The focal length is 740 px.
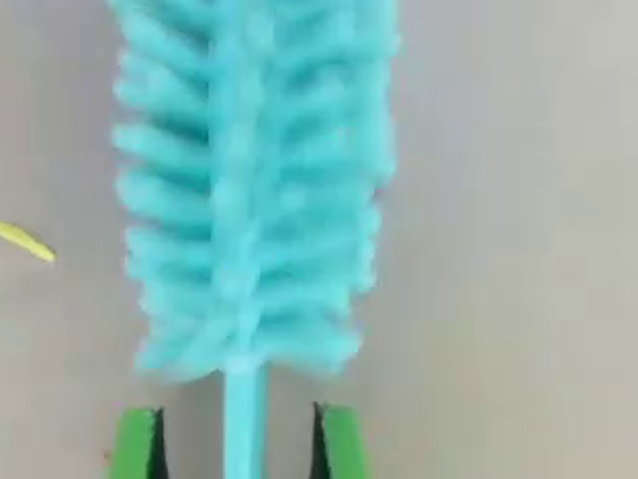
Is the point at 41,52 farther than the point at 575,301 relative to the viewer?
No

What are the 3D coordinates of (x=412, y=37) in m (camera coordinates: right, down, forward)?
(0.034, -0.071, 0.255)

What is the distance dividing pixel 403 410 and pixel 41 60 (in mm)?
185

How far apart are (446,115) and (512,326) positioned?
0.266ft

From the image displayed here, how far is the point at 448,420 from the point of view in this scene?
27.4cm

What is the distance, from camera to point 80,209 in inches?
10.09

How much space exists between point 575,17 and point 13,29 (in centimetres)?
20.6

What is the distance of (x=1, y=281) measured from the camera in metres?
0.258

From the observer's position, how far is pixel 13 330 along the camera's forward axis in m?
0.260

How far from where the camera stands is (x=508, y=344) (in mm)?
271

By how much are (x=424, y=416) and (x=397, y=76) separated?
12.5cm

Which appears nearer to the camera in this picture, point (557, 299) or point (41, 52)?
point (41, 52)

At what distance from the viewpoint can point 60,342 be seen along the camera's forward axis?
10.32 inches

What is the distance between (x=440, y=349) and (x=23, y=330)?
156mm

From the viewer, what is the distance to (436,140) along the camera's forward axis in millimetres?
260

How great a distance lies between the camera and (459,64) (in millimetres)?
257

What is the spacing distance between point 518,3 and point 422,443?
6.56 inches

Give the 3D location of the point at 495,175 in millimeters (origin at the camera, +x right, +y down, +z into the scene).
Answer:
(64, -23, 263)

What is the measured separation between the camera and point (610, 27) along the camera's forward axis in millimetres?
258

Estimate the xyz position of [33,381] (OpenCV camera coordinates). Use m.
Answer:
(-0.107, 0.054, 0.263)
